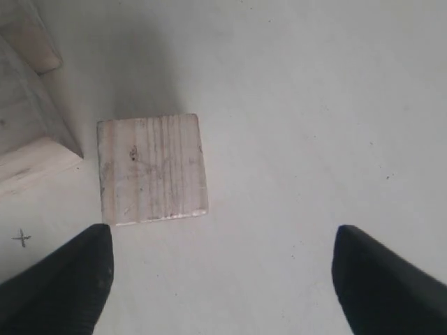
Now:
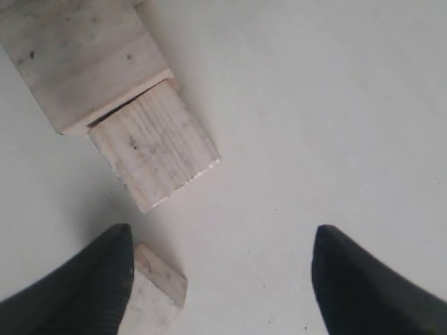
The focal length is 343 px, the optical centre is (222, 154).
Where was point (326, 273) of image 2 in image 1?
on the gripper
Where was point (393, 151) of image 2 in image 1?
[299, 231]
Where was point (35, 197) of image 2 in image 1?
out of view
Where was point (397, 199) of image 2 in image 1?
[304, 285]
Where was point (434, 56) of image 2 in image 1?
[339, 138]
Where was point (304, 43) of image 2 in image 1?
[213, 116]
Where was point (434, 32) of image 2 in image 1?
[338, 115]
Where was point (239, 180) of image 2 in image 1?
[133, 256]
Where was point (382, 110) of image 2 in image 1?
[288, 188]
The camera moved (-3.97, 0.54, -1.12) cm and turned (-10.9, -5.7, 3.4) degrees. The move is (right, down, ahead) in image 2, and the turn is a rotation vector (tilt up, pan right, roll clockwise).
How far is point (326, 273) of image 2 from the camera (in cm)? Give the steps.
Same point in image 1: it moves with the camera, so can't triangulate
Depth ≈ 10.7 cm
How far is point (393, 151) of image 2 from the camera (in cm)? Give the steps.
Same point in image 1: (299, 231)
Lens distortion: small
Corrected for the turn = (299, 231) rotated by (10.9, 5.7, -3.4) degrees = (336, 160)
Parallax in x = 336 - 393 = -57 px
Pixels from centre = 336 - 222 = 114 px
Depth = (focal length · move right - pixels from centre · move ahead) / parallax = (343 · (-3.97) - 114 · (-1.12)) / (-57) = (-1361.71 - (-127.68)) / (-57) = -1234.03 / (-57) = 21.6 cm
